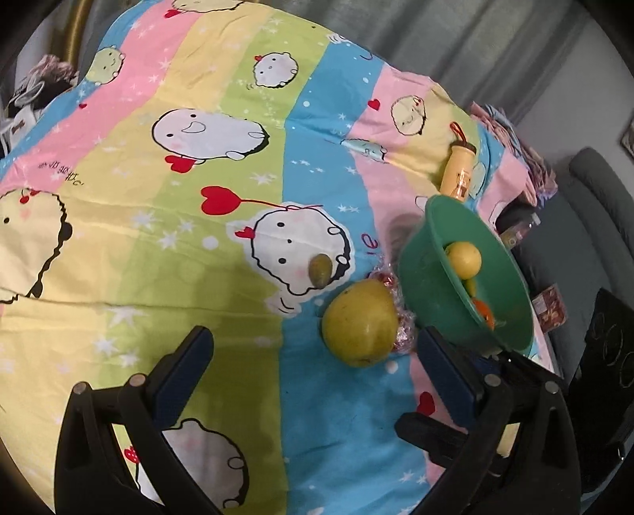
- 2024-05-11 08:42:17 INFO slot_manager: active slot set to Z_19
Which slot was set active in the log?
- The active slot was set to Z_19.
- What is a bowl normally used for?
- A bowl is normally used for holding food or other small items.
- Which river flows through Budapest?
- The Danube
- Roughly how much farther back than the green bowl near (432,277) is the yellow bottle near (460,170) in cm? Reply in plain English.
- The depth gap between the green bowl near (432,277) and the farther yellow bottle near (460,170) is 25 centimetres.
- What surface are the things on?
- A colourful striped cartoon-print sheet
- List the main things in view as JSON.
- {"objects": ["green bowl", "large yellow-green fruit", "small green fruit", "yellow fruit", "orange bottle", "clear plastic wrapping", "striped cartoon sheet", "grey curtain", "black gripper"]}
